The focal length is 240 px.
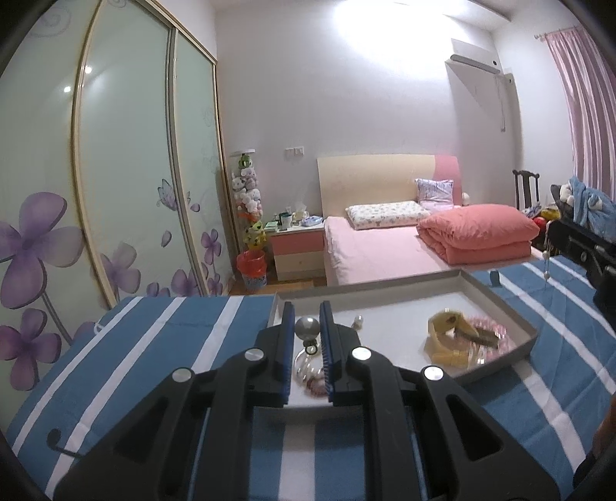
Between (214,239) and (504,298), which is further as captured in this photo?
(214,239)

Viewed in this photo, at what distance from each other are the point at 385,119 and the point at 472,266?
159.2cm

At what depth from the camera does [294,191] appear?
2.13 metres

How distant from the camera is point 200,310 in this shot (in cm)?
38.1

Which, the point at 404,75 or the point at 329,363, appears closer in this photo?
the point at 329,363

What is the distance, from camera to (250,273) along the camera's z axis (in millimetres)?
1881

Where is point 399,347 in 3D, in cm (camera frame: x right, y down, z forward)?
(11.1, 11.5, 25.5)

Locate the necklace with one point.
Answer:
(545, 265)

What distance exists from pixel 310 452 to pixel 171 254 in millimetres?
1328

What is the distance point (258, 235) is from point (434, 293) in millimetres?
1799

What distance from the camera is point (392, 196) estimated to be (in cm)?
204.4

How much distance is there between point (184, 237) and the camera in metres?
1.37

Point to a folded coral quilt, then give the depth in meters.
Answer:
(477,235), 0.962 meters

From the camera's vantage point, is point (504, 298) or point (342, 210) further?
point (342, 210)

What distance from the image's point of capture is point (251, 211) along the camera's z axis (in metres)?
1.98

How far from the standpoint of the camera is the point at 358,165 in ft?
6.52

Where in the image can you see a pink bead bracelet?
[504,342]

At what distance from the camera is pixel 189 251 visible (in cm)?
141.3

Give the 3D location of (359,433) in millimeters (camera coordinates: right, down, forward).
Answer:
(45, 159, 158)

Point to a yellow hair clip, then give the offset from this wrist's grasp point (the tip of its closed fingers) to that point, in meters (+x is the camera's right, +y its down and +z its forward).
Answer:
(446,328), offset (0.170, 0.059, 0.113)

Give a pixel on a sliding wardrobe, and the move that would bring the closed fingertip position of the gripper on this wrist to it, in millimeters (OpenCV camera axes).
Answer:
(115, 173), offset (-844, -376, 608)

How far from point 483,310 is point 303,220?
1784 mm

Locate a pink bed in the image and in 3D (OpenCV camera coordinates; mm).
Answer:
(385, 246), at (465, -28, 1374)
